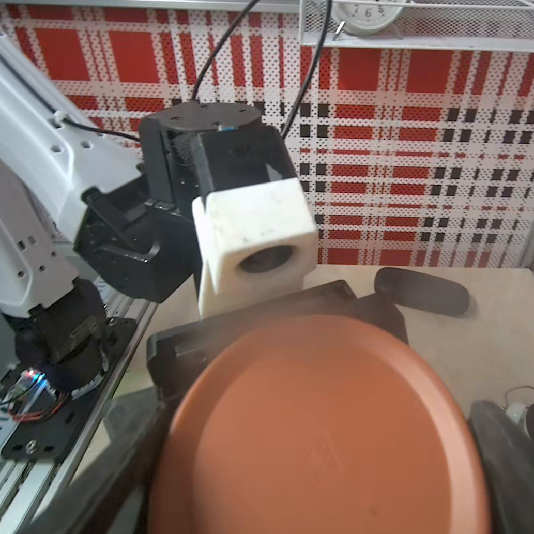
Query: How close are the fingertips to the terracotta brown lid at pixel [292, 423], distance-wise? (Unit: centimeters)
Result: 1.9 centimetres.
